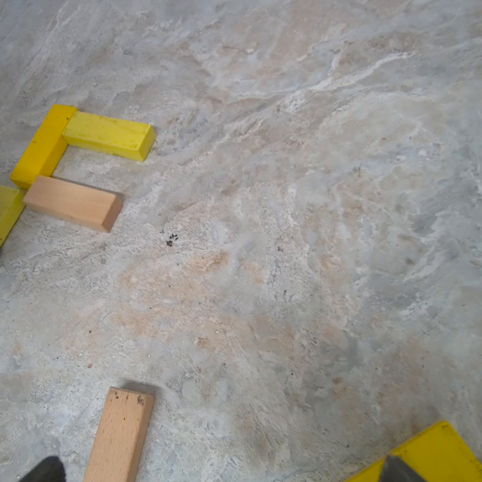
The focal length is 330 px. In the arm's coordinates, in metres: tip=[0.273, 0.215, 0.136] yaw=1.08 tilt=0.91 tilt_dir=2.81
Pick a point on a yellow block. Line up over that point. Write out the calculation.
Yellow block: at (124, 138)
Going straight down, the gripper lands at: (258, 458)
Error right in the image ≈ -0.111 m
Error up in the image ≈ 0.246 m
Image right, in the arm's axes = (cos(yaw), sin(yaw)) = (cos(1.08), sin(1.08)) = (0.471, 0.882)
Image up, in the arm's axes = (-sin(yaw), cos(yaw)) = (-0.882, 0.471)
Move = error right × image right + error up × image up = -0.111 × (0.471, 0.882) + 0.246 × (-0.882, 0.471) = (-0.269, 0.018) m
Target = tip + move = (0.273, 0.215) + (-0.269, 0.018) = (0.004, 0.233) m
Distance to move = √((-0.269)² + 0.018²) = 0.270 m
Lined up before moving (within 0.02 m)? 0.270 ≥ 0.02, so no
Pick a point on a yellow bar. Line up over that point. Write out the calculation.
Yellow bar: at (46, 148)
Going straight down, the gripper lands at: (258, 458)
Error right in the image ≈ -0.194 m
Error up in the image ≈ 0.250 m
Image right, in the arm's axes = (cos(yaw), sin(yaw)) = (cos(1.08), sin(1.08)) = (0.471, 0.882)
Image up, in the arm's axes = (-sin(yaw), cos(yaw)) = (-0.882, 0.471)
Move = error right × image right + error up × image up = -0.194 × (0.471, 0.882) + 0.250 × (-0.882, 0.471) = (-0.312, -0.053) m
Target = tip + move = (0.273, 0.215) + (-0.312, -0.053) = (-0.039, 0.162) m
Distance to move = √((-0.312)² + (-0.053)²) = 0.316 m
Lined up before moving (within 0.02 m)? 0.316 ≥ 0.02, so no
